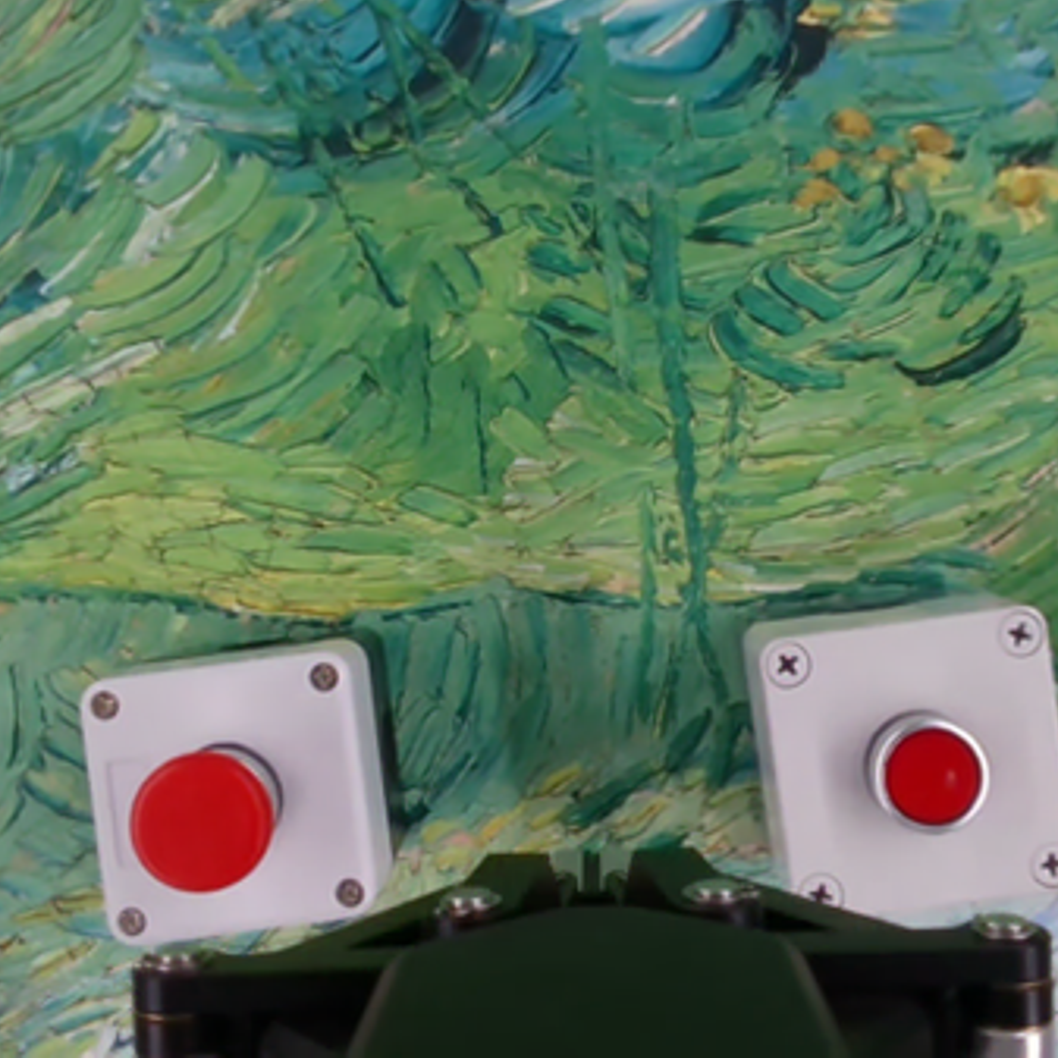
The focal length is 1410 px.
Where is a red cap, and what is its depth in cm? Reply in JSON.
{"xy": [202, 811], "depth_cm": 34.9}
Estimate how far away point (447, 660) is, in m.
0.444
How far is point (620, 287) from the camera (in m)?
0.442
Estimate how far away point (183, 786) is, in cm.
34.8
